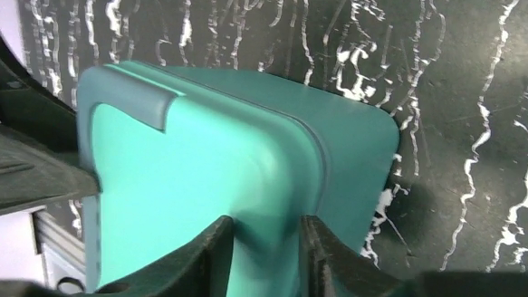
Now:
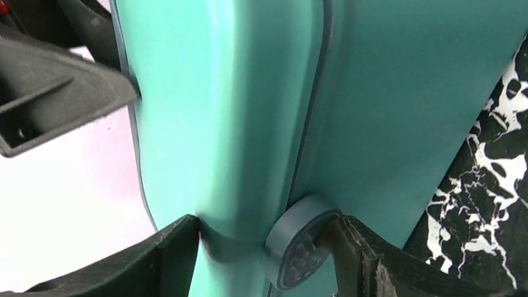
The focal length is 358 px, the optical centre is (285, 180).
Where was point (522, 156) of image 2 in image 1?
[389, 190]
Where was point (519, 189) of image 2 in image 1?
[387, 212]
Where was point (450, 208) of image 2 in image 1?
hidden
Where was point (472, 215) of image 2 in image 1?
hidden
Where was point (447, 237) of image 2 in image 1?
hidden
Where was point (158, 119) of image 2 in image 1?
[136, 157]
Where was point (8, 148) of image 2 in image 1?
out of view
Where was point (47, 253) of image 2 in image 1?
out of view
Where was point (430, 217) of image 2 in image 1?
hidden
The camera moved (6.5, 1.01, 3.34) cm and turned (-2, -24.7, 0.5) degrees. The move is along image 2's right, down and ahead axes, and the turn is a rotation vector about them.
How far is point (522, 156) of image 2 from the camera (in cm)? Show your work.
Same point in image 1: (389, 190)
Lens distortion: small
Corrected for the turn = (389, 190) rotated by (2, 24.7, -0.5) degrees = (595, 176)
Shift in x = 595 − 522 = 73 px
Pixels from centre = 595 − 285 = 310 px
Depth = (focal length × move right − pixels from centre × move ahead) / shift = (358 × 6.5 − 310 × 3.34) / 73 = (2327 − 1035.4) / 73 = 1291.6 / 73 = 17.7 cm
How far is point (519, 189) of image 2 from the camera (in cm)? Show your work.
Same point in image 1: (387, 212)
Lens distortion: small
Corrected for the turn = (387, 212) rotated by (2, 24.7, -0.5) degrees = (592, 204)
Shift in x = 592 − 519 = 73 px
Pixels from centre = 592 − 285 = 307 px
Depth = (focal length × move right − pixels from centre × move ahead) / shift = (358 × 6.5 − 307 × 3.34) / 73 = (2327 − 1025.38) / 73 = 1301.62 / 73 = 17.8 cm
